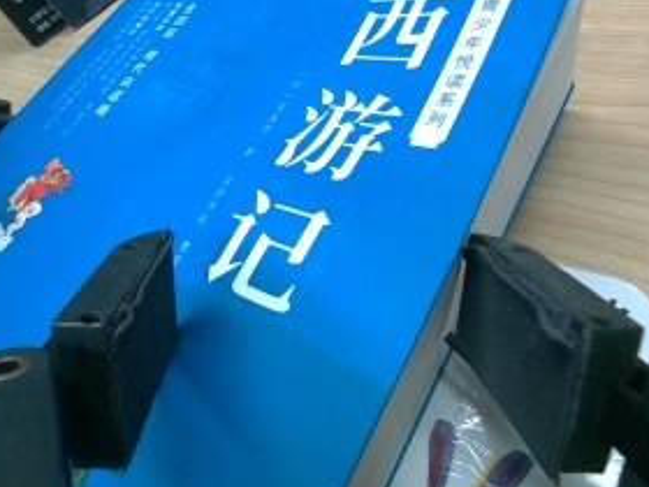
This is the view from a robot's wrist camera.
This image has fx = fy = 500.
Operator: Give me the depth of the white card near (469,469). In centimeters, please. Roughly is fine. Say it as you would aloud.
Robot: ten centimetres
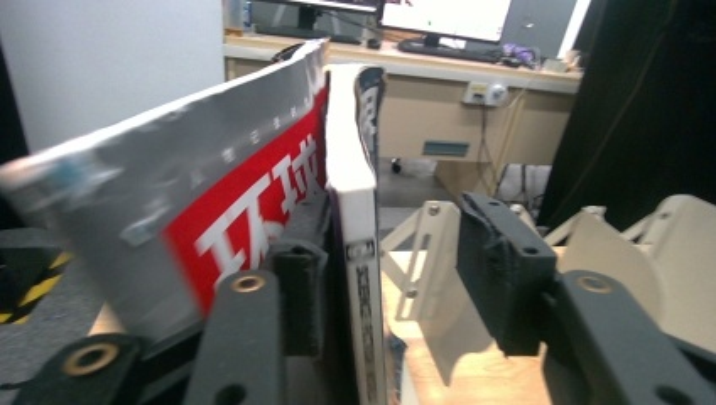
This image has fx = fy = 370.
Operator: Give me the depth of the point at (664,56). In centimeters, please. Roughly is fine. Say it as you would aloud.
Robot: one hundred twenty-five centimetres
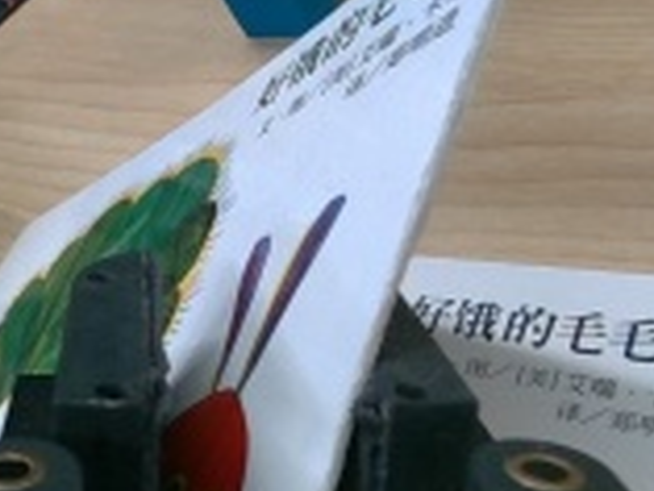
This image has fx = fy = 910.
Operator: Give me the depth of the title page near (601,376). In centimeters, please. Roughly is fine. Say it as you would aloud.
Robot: sixteen centimetres
